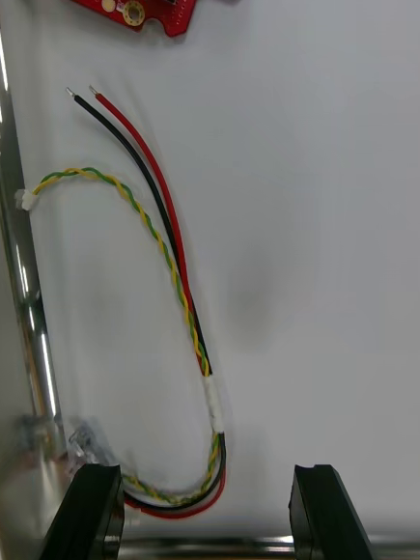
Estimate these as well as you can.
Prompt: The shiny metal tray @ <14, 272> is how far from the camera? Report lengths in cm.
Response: 12.8

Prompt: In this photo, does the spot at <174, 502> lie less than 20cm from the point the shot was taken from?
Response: Yes

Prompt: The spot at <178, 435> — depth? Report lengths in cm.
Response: 14.7

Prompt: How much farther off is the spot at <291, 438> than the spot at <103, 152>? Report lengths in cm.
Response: 2.5

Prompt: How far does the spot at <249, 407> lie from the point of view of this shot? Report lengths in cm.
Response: 14.3

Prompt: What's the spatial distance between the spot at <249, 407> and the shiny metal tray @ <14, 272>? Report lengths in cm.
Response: 9.7

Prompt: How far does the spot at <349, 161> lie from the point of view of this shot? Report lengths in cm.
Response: 12.1

